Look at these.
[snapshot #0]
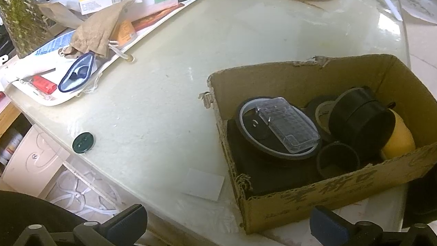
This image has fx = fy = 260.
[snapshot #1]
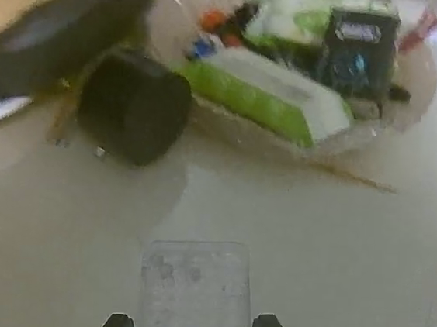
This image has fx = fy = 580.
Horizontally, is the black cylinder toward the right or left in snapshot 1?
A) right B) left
B)
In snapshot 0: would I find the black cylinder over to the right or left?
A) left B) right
B)
